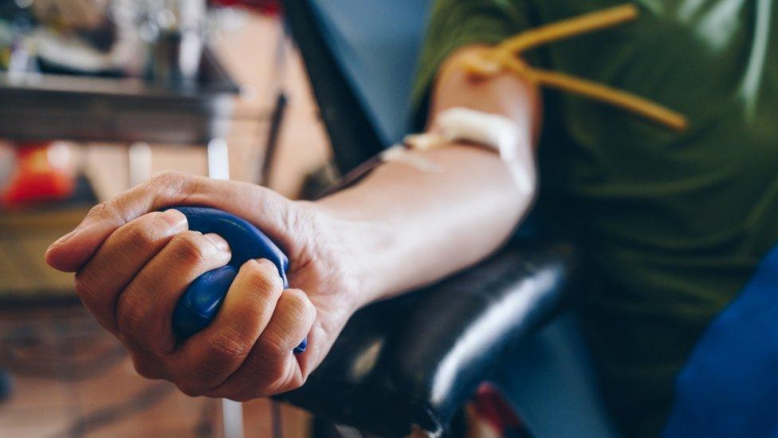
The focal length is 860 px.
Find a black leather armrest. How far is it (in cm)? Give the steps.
Location: (436, 342)
Endpoints: (316, 414), (572, 256)
Span in pixels = sqrt((572 - 316)^2 + (414 - 256)^2) = 301 px
Actual span: about 23.0 cm
Distance from the camera = focal length * actual span / span in pixels = 860 * 23.0 / 301 = 65.7 cm
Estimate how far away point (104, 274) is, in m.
0.55
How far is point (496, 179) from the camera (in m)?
0.89
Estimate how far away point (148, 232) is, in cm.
53.8
